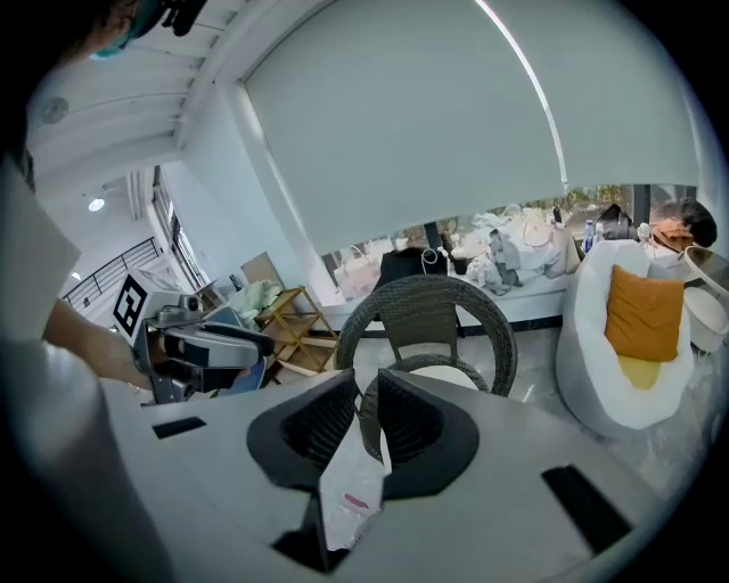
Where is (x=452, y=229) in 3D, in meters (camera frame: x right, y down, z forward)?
(0.703, -0.468, 1.247)

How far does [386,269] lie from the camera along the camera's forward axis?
90.0 centimetres

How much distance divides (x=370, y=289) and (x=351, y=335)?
604mm

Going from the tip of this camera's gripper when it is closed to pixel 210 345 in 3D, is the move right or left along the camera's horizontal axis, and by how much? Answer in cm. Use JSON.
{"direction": "left", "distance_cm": 12.4}

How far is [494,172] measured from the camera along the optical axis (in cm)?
65.6

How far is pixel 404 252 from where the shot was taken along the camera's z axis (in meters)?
0.847

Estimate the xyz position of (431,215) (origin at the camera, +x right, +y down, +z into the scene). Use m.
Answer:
(0.384, -0.418, 0.916)

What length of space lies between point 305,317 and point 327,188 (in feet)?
2.962

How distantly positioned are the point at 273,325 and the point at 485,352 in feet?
5.003

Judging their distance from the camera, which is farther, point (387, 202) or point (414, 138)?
point (387, 202)

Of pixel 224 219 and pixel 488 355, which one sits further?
pixel 224 219

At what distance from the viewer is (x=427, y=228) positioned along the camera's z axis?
0.985m

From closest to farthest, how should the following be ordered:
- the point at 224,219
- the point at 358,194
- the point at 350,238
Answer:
the point at 358,194, the point at 350,238, the point at 224,219

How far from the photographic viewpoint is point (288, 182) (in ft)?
3.676

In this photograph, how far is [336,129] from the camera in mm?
814

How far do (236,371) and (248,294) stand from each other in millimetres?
1132

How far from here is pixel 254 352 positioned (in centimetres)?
13.9

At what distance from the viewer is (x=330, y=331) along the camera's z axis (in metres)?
1.151

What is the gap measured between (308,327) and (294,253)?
569mm

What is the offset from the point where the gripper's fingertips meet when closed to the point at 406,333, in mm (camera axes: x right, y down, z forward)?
(166, 120, 531)

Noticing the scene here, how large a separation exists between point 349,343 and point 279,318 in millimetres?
470

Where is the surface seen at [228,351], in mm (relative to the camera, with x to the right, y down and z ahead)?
(-118, 55, 121)

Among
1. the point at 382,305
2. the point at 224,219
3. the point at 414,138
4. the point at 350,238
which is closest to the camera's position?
the point at 382,305

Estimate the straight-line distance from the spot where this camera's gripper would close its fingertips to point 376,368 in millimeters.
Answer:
1126

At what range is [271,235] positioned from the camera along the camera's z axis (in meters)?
1.207

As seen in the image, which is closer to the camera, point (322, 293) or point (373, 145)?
point (373, 145)

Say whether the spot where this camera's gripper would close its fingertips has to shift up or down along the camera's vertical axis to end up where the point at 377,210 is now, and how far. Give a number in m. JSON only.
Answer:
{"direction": "up", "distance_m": 0.540}
